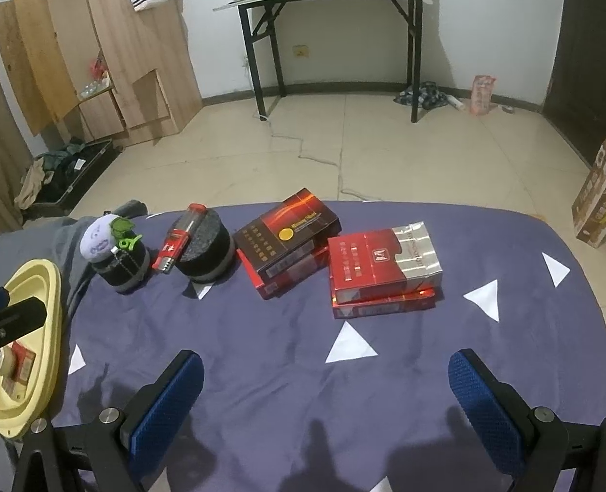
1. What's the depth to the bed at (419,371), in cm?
Roughly 22.5 cm.
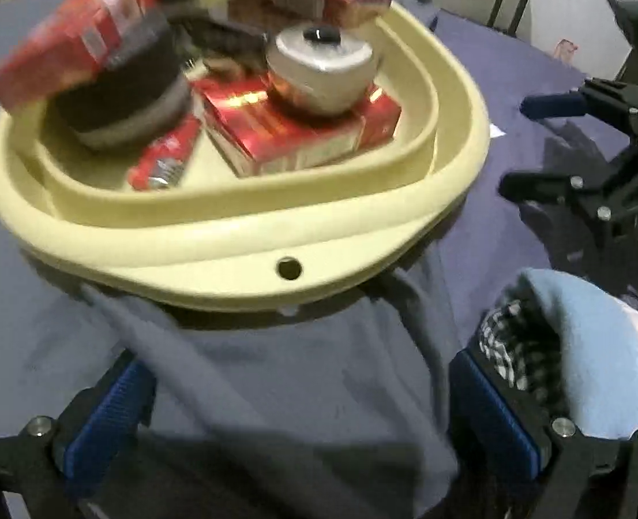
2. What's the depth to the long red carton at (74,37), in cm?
Roughly 9.7 cm.
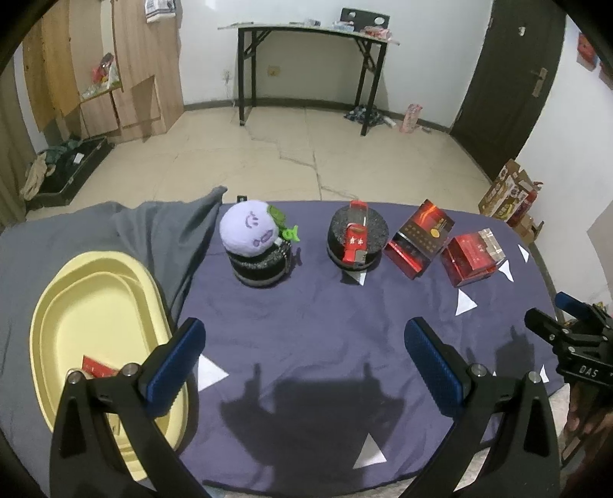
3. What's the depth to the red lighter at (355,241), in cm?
Roughly 24.0 cm.
